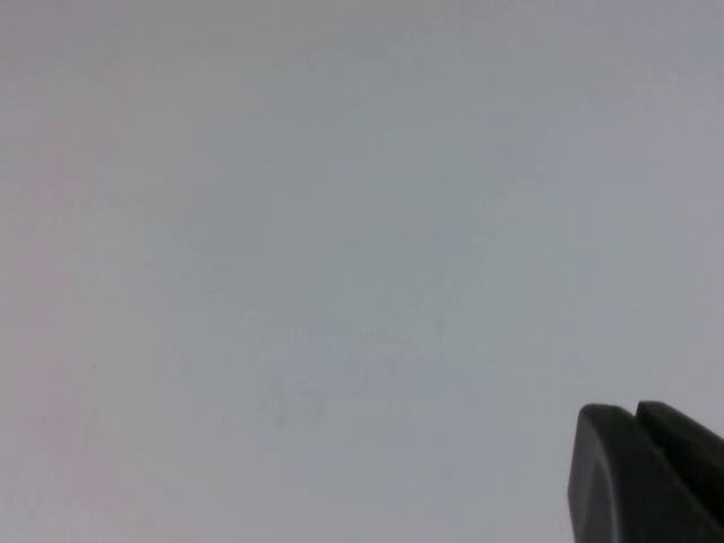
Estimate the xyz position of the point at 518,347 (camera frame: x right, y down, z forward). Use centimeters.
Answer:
(12.9, 5.4, 55.0)

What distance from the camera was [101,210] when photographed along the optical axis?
0.580 meters

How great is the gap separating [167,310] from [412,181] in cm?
23.0

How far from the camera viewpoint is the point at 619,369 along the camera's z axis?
1.782 feet

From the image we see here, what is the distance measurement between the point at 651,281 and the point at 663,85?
0.160 m

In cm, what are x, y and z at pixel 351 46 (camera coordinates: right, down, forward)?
(-0.6, -19.7, 57.7)

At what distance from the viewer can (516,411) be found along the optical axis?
0.546m

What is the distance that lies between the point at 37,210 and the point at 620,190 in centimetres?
48.4

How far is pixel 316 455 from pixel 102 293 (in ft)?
0.732

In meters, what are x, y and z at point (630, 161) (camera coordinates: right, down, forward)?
(0.220, -0.097, 0.556)

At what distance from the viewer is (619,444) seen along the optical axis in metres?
0.094

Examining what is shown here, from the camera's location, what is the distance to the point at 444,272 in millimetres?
558

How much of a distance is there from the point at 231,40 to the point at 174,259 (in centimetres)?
19.3

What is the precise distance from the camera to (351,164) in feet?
1.873

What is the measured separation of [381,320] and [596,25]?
300mm

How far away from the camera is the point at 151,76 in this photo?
1.922 ft

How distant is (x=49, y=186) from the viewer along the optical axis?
585mm

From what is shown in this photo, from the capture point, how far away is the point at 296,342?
0.561 metres
